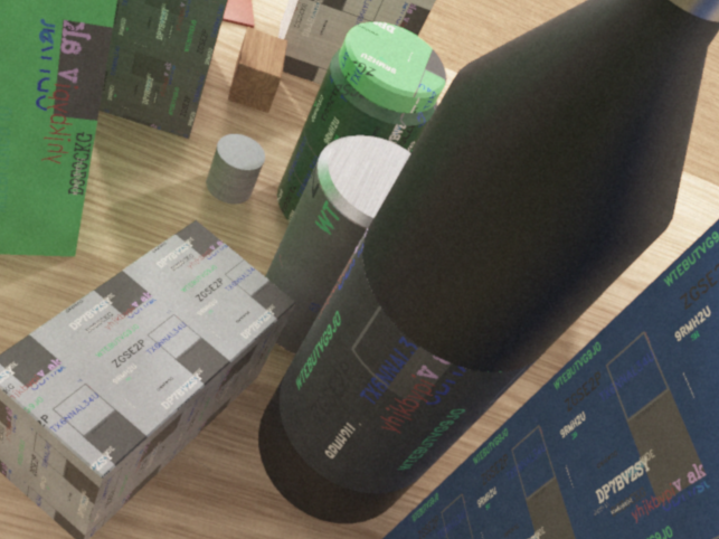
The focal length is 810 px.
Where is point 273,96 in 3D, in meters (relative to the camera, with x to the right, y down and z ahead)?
(-0.060, -0.121, 0.576)

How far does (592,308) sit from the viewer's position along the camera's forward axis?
0.587m

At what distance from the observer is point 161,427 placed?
0.335 meters

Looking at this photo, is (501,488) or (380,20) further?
(380,20)

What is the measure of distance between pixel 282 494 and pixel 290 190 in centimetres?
19.2

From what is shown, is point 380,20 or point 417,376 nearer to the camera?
point 417,376

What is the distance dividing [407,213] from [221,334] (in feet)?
0.416

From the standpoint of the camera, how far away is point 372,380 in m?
0.324

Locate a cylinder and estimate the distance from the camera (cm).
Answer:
(235, 169), 49.8 cm

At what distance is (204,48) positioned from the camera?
0.488 m

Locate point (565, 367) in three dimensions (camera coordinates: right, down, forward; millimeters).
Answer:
(66, 31, 255)

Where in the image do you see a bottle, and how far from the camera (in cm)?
(499,234), 25.3 cm

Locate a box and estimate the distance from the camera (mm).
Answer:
(126,377), 339 mm

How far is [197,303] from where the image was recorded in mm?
374

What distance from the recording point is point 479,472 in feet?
0.974

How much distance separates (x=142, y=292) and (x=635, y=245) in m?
0.217

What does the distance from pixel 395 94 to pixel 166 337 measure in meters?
0.179

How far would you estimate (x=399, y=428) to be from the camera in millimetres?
337

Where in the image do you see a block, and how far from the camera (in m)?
[257, 69], 0.560 m

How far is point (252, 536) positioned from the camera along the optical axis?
393 millimetres
